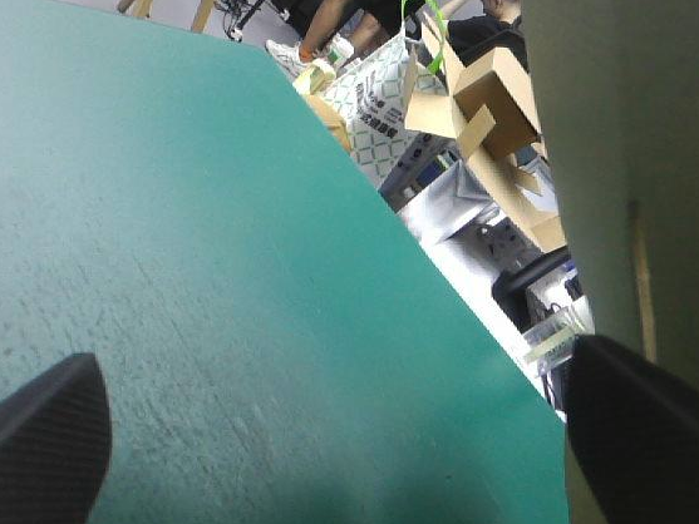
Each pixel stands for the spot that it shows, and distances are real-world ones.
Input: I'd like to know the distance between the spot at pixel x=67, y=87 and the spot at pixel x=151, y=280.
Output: 20.0 centimetres
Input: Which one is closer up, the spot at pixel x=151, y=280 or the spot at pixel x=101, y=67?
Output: The spot at pixel x=151, y=280
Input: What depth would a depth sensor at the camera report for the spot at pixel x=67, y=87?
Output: 51.3 centimetres
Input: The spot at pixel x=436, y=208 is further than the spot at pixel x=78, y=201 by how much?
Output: 118.9 centimetres
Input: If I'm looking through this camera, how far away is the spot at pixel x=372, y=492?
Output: 48.0 centimetres
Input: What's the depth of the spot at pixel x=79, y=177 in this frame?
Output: 45.5 centimetres
